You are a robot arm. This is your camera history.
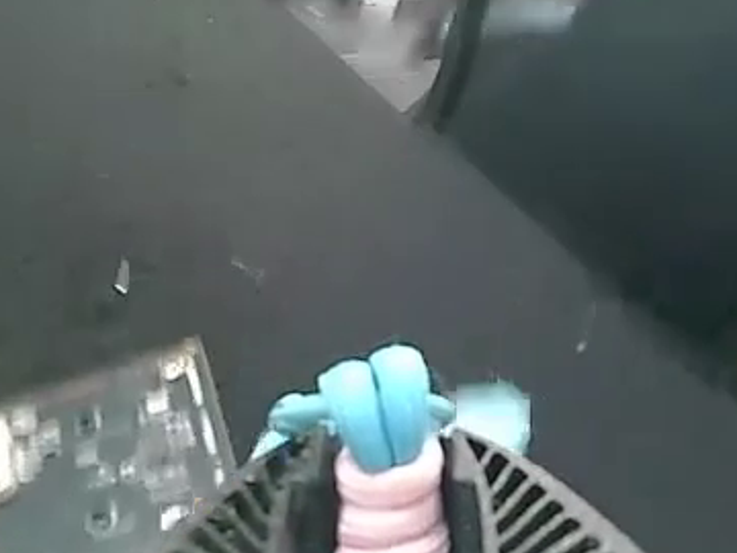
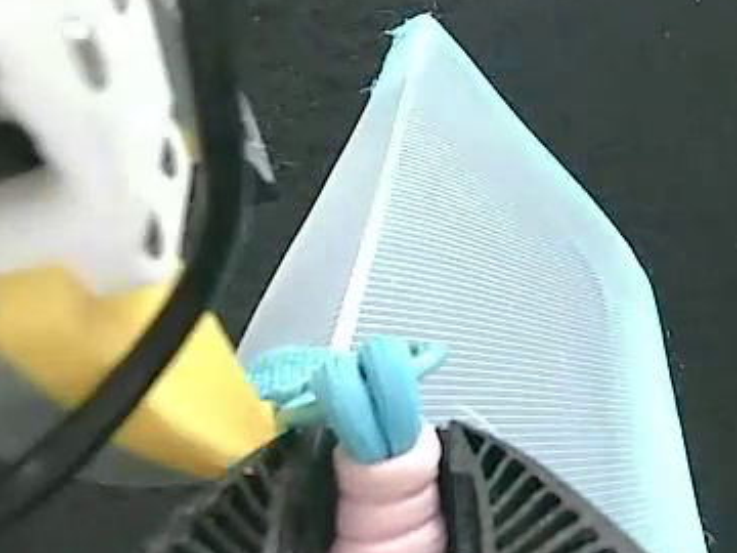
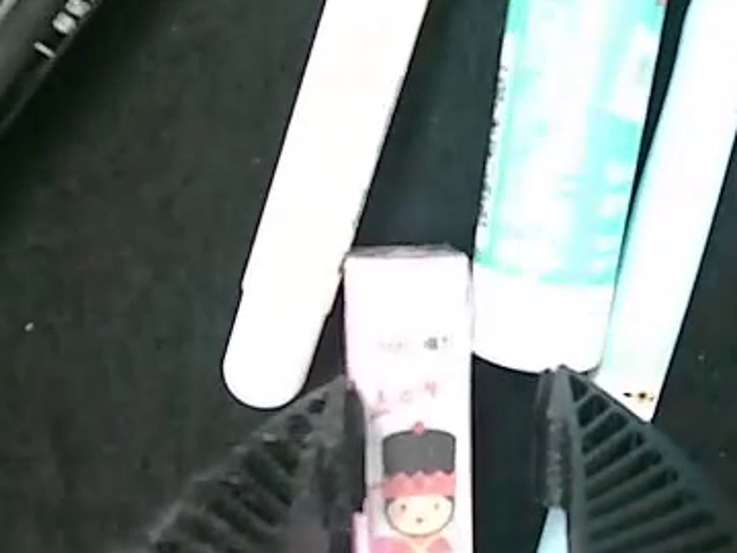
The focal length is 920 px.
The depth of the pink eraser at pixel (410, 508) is 5.0 inches.
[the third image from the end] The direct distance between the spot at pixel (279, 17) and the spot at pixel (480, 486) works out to 23.0 inches.
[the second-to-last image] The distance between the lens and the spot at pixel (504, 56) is 14.2 inches.
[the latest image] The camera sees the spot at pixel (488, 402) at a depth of 5.3 inches.
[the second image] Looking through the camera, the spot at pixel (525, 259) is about 11.7 inches away.
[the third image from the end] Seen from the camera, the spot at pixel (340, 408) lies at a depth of 4.7 inches.
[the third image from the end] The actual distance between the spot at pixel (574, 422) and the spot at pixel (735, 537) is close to 3.6 inches.
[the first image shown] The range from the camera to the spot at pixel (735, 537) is 16.4 inches.
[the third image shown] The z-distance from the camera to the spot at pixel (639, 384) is 5.1 inches.
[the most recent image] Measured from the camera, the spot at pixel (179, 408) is 5.3 inches away.
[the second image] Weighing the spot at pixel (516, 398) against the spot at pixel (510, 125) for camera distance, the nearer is the spot at pixel (516, 398).
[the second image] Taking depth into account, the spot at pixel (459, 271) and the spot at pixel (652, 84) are 6.0 inches apart.
